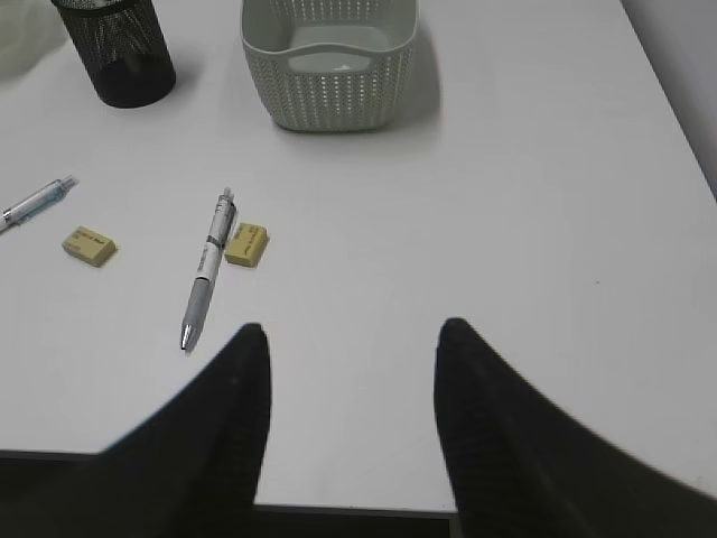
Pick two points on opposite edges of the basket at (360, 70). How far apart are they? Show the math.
Actual size ≈ 13.1 cm
Opposite edges: (249, 65), (410, 65)
Size in the image = 410 - 249 = 161 px
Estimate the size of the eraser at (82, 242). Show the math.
Actual size ≈ 3.4 cm
Opposite edges: (68, 236), (109, 255)
Size in the image = √((109 - 68)² + (255 - 236)²) = 45 px
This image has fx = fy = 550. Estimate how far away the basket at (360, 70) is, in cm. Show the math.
Distance from the camera = focal length × actual size / size in the image = 550 × 13.1 / 161 = 44.8 cm
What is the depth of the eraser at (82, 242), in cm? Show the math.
Distance from the camera = focal length × actual size / size in the image = 550 × 3.4 / 45 = 41.6 cm
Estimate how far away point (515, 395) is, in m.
0.09
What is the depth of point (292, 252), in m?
0.41
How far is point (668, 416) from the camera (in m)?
0.34
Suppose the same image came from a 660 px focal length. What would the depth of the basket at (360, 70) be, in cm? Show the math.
Distance from the camera = focal length × actual size / size in the image = 660 × 13.1 / 161 = 53.7 cm
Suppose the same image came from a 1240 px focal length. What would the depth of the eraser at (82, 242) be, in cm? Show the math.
Distance from the camera = focal length × actual size / size in the image = 1240 × 3.4 / 45 = 93.7 cm
